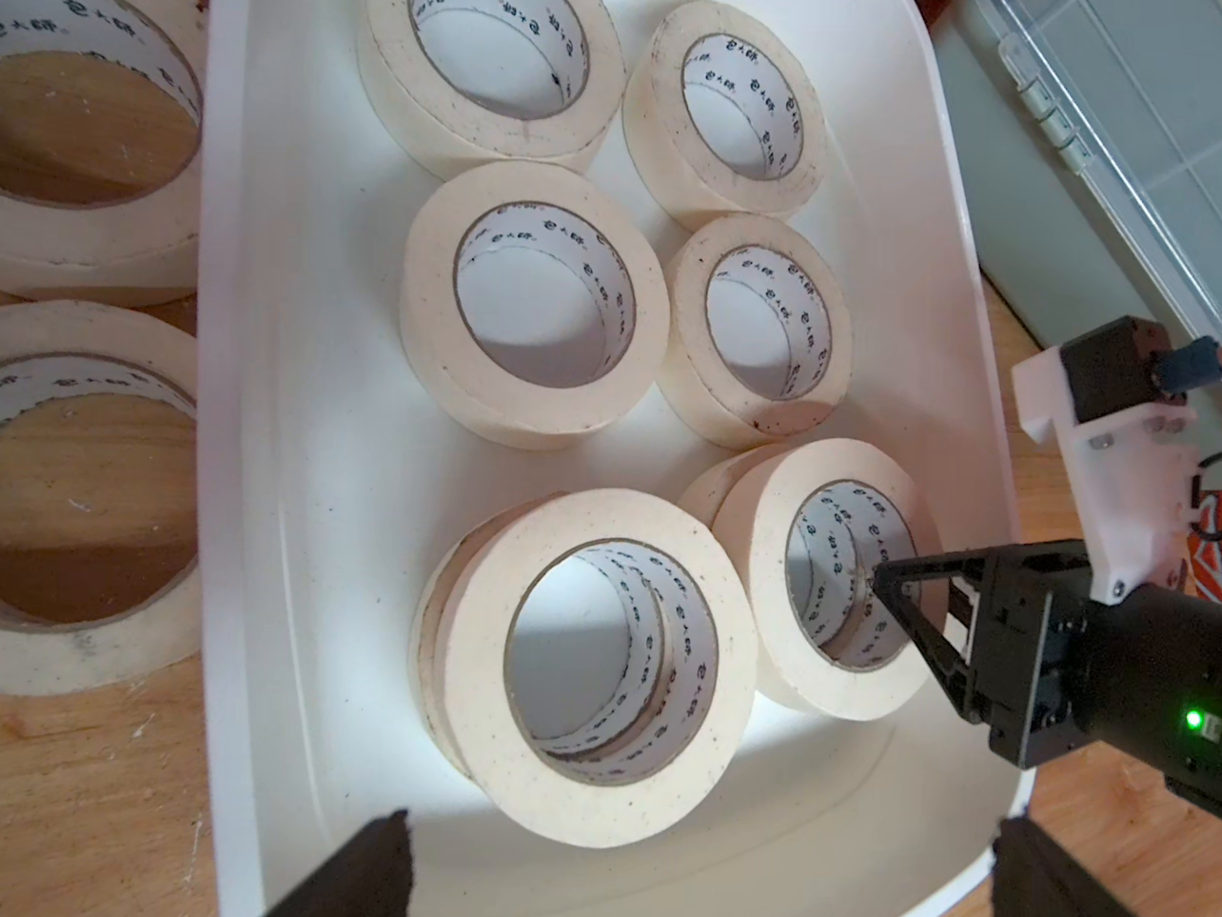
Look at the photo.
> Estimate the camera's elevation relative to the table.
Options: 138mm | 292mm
292mm
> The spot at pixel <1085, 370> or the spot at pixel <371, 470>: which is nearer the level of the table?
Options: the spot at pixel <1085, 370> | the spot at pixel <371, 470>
the spot at pixel <371, 470>
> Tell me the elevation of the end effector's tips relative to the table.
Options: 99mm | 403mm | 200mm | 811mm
200mm
